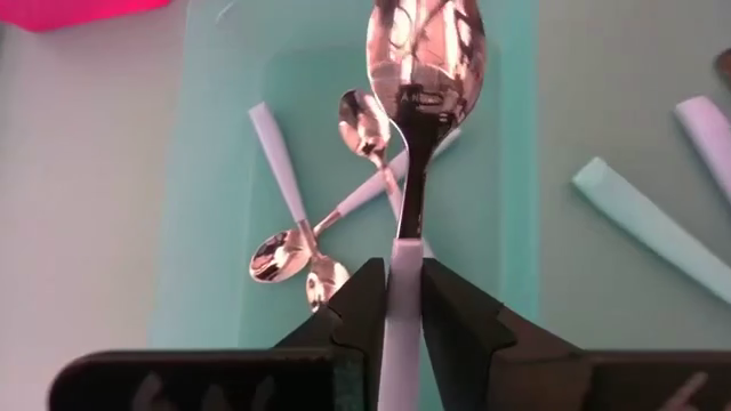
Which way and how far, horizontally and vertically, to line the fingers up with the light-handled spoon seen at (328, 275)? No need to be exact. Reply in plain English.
1 inch left and 2 inches down to line up with the light-handled spoon seen at (328, 275).

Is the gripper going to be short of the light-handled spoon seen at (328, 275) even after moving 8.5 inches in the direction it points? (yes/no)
No.

